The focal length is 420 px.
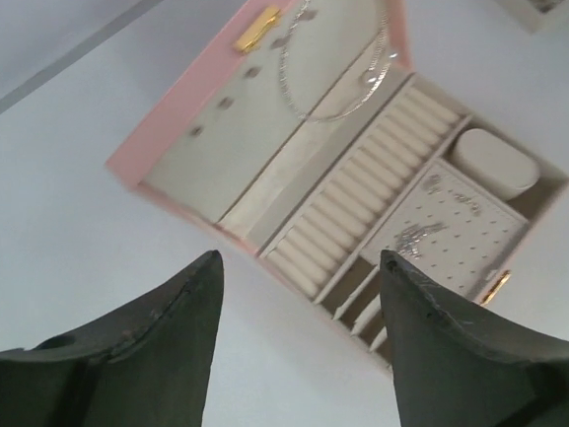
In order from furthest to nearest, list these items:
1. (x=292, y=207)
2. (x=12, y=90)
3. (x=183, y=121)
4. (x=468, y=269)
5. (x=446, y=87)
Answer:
(x=12, y=90), (x=446, y=87), (x=292, y=207), (x=468, y=269), (x=183, y=121)

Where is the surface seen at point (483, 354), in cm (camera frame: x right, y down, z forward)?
(2.9, 2.1, 6.1)

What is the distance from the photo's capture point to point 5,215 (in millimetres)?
536

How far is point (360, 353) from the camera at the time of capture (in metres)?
0.425

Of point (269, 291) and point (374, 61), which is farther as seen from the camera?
point (269, 291)

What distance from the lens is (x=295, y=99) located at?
32.5 centimetres

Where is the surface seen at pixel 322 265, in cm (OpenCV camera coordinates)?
(3.5, 4.7, 38.0)

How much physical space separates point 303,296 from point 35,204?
0.365 metres

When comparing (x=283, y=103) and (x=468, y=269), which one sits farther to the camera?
(x=468, y=269)

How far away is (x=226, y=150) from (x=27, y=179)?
0.373 m

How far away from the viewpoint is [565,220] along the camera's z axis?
41.0cm

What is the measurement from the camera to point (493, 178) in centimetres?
35.2

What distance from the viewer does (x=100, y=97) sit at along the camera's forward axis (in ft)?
1.781

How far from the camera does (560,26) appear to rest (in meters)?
0.447

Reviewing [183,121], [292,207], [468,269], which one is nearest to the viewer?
[183,121]

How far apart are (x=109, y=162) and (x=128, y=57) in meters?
0.360

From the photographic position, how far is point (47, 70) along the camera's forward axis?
1.831 feet

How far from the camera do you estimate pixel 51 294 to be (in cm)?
50.4

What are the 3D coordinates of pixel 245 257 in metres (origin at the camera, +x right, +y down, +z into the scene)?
(-0.042, 0.048, 0.467)

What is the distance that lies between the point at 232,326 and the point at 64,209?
0.830 feet

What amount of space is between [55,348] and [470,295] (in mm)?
338

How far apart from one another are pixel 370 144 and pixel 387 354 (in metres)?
0.187

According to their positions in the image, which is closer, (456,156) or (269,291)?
(456,156)
